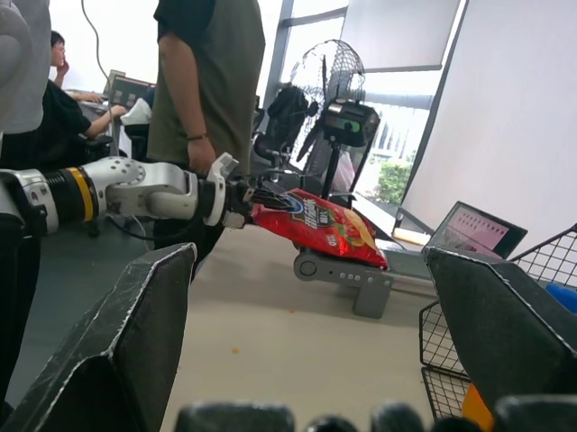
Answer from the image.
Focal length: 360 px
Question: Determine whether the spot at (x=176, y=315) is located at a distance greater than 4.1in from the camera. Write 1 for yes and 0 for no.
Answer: 0

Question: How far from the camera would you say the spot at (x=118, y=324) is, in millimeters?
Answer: about 61mm

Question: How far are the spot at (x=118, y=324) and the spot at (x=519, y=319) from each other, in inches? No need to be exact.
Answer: about 3in

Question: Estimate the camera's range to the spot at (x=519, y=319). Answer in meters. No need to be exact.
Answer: about 0.07m

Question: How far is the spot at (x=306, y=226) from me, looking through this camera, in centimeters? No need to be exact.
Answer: about 48cm

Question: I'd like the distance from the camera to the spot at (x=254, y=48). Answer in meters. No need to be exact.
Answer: about 0.97m

